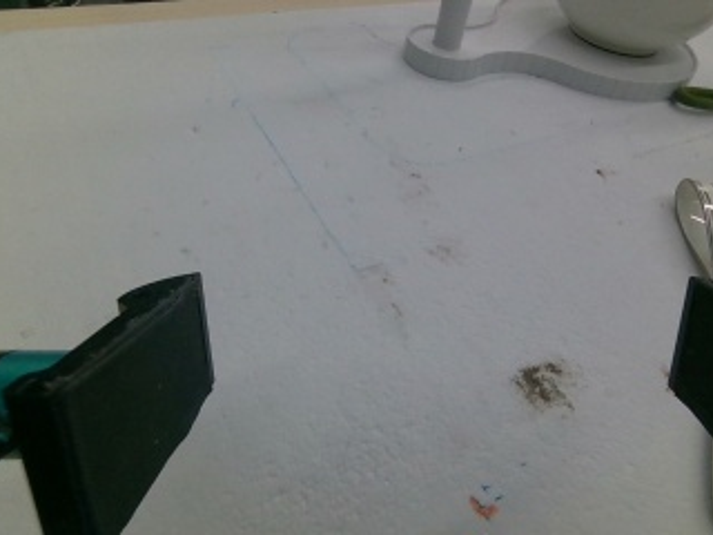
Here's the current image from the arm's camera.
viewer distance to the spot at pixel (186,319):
8.5 centimetres
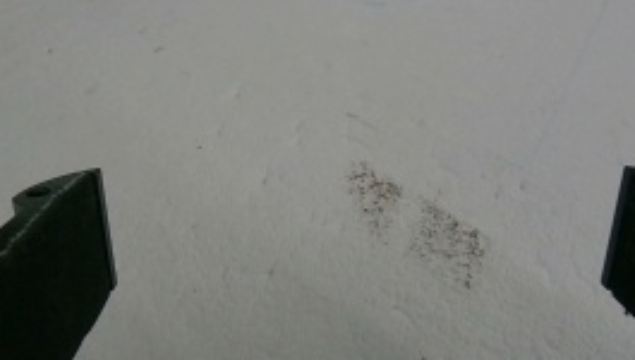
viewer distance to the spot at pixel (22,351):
6.7 centimetres
